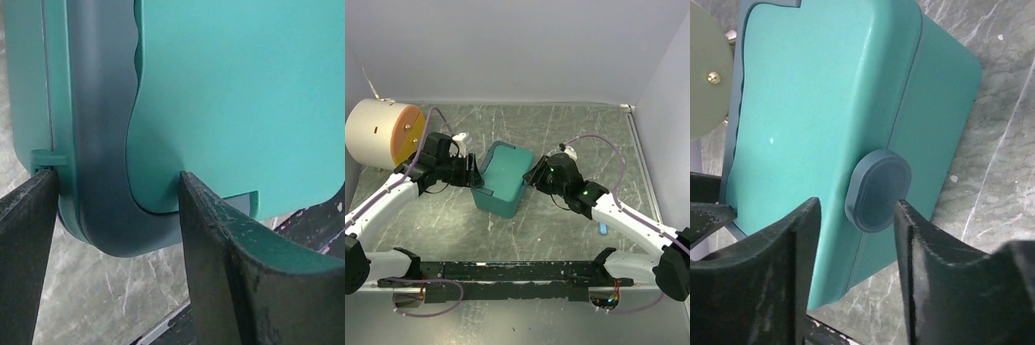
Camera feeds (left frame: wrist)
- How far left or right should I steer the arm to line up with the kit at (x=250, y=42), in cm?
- 4.6 cm right.
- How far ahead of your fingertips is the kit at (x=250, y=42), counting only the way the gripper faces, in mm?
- 47 mm.
